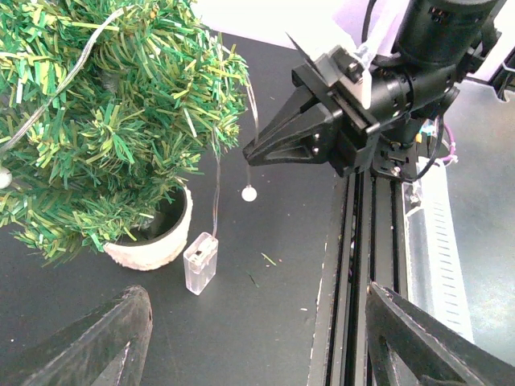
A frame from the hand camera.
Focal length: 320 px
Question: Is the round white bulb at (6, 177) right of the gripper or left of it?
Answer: left

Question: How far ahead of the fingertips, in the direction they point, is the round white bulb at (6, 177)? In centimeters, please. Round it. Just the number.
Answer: 8

